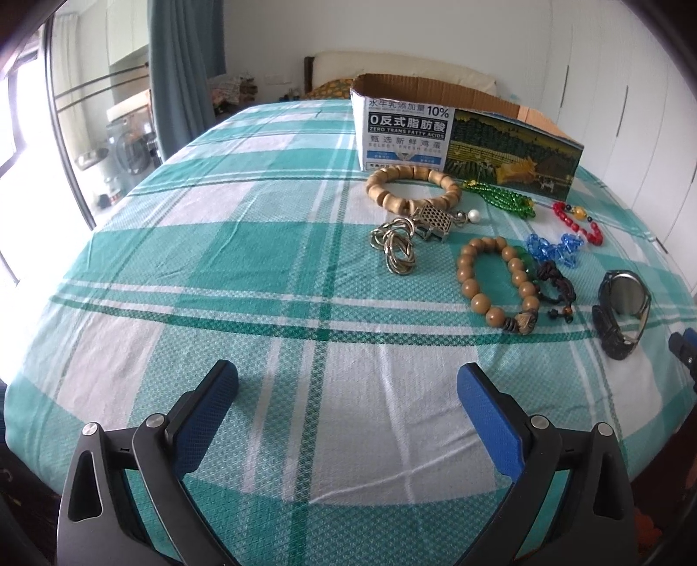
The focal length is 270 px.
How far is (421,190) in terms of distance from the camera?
0.768 feet

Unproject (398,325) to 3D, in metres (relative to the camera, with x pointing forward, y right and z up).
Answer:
(0.133, 0.026, -0.018)

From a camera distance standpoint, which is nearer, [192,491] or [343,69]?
[192,491]

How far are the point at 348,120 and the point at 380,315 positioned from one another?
43.1 cm

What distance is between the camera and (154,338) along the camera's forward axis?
0.12 meters

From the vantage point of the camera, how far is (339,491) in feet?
0.26

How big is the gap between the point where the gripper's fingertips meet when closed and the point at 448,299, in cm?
6.7

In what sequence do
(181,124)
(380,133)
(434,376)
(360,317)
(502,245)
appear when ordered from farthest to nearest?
1. (181,124)
2. (380,133)
3. (502,245)
4. (360,317)
5. (434,376)

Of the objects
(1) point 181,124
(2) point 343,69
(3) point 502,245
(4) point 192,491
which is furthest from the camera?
(2) point 343,69

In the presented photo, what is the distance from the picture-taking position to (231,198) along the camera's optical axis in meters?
0.22

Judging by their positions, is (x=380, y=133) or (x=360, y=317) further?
(x=380, y=133)

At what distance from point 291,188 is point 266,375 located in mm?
176

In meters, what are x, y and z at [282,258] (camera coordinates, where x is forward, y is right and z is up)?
(0.167, -0.040, 0.019)

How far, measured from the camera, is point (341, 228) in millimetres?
188

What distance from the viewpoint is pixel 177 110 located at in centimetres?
114.4

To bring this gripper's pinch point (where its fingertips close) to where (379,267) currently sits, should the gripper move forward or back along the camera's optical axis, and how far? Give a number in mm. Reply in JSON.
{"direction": "forward", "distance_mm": 31}

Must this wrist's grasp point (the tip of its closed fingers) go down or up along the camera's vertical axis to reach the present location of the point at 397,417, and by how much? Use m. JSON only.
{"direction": "down", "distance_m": 0.019}

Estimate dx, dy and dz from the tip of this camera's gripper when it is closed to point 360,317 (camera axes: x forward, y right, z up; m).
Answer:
(0.005, 0.008, 0.020)

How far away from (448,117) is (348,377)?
23.9 cm

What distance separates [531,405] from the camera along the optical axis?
0.326ft

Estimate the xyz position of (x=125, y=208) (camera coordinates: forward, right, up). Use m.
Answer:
(0.229, -0.261, 0.095)

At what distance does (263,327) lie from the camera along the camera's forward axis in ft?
0.43

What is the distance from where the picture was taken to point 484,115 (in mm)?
194

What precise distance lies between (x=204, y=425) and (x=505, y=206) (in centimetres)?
27.4

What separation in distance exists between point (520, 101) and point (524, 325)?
3.09 meters

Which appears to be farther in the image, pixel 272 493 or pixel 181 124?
pixel 181 124

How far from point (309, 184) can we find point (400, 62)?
7.668ft
